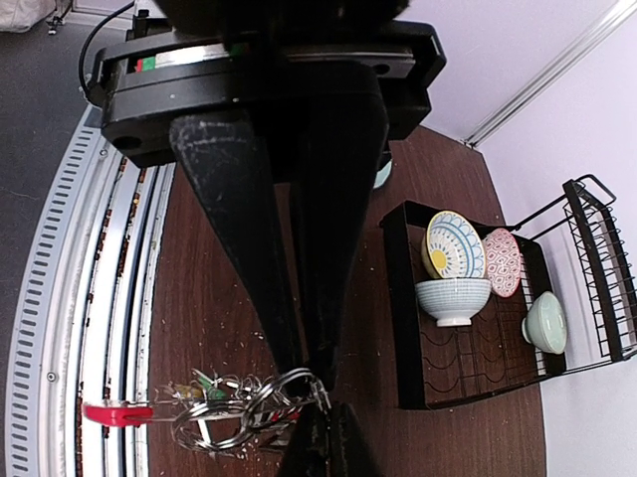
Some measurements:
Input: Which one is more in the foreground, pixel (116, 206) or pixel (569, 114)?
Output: pixel (116, 206)
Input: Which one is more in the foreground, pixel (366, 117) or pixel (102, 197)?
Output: pixel (366, 117)
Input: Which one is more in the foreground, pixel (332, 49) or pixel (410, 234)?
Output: pixel (332, 49)
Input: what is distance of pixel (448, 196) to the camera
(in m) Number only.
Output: 0.64
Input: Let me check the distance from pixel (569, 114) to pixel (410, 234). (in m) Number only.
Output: 0.50
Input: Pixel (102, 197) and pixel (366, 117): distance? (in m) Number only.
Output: 0.38
